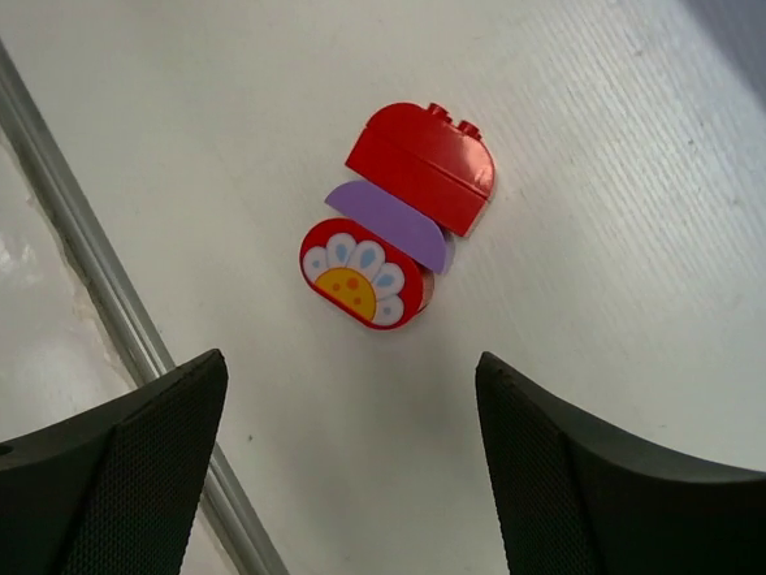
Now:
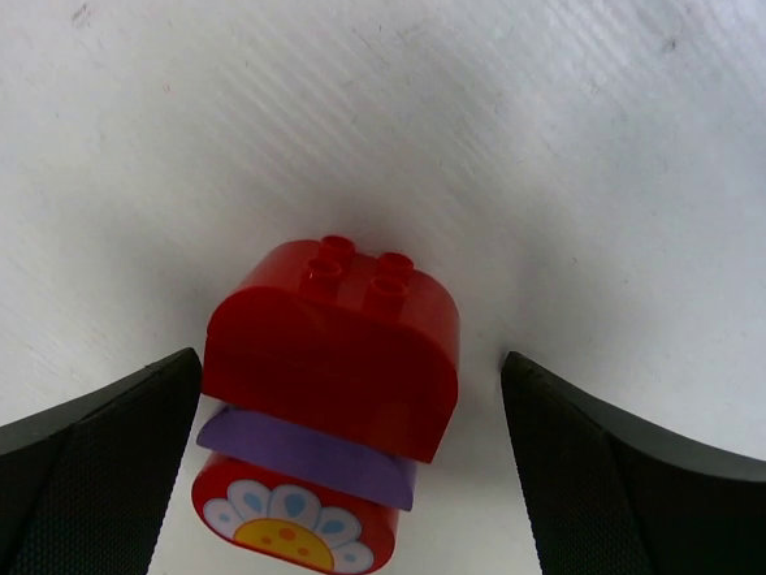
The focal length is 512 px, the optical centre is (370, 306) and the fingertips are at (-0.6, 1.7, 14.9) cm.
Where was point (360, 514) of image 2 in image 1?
[407, 272]
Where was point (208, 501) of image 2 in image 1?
[311, 248]
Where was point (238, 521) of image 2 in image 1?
[324, 267]
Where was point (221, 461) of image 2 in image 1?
[334, 216]
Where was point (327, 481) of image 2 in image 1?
[395, 241]
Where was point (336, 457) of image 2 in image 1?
[408, 224]
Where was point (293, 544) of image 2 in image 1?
[353, 293]
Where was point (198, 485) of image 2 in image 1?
[310, 235]
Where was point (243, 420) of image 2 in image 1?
[360, 189]
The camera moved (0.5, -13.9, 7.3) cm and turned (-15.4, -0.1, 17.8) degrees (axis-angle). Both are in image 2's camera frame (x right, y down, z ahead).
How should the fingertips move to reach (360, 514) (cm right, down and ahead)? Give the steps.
Same point in image 1: (407, 272)
Lens distortion: small
Without the rotation = (407, 272) rotated by (15.4, 0.1, -17.8) degrees = (375, 119)
Disparity in y = 119 - 514 = -395 px
Pixels from centre = 119 - 306 = -187 px
Depth = (focal length × move down - pixels from centre × move ahead) / disparity = (512 × (-13.9) - (-187) × 7.3) / (-395) = (-7116.8 - (-1365.1)) / (-395) = -5751.7 / (-395) = 14.6 cm
Right of the camera = (x - centre x) × depth / focal length = (360 - 370) × 14.6 / 512 = -0.3 cm
Down from the camera = (y - centre y) × depth / focal length = (514 - 306) × 14.6 / 512 = 5.9 cm
Offset = (right, down, depth) - fingertips = (-0.3, 5.9, 14.6) - (-0.6, 1.7, 14.9) = (0.3, 4.2, -0.3) cm
Between the fingers? no
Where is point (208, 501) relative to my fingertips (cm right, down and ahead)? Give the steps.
Same point in image 1: (311, 248)
Lens distortion: small
Without the rotation = (311, 248) rotated by (15.4, 0.1, -17.8) degrees = (270, 126)
Disparity in y = 126 - 501 = -375 px
Pixels from centre = 126 - 306 = -180 px
Depth = (focal length × move down - pixels from centre × move ahead) / disparity = (512 × (-13.9) - (-180) × 7.3) / (-375) = (-7116.8 - (-1314)) / (-375) = -5802.8 / (-375) = 15.5 cm
Right of the camera = (x - centre x) × depth / focal length = (208 - 370) × 15.5 / 512 = -4.9 cm
Down from the camera = (y - centre y) × depth / focal length = (501 - 306) × 15.5 / 512 = 5.9 cm
Offset = (right, down, depth) - fingertips = (-4.9, 5.9, 15.5) - (-0.6, 1.7, 14.9) = (-4.3, 4.2, 0.6) cm
Between the fingers? no
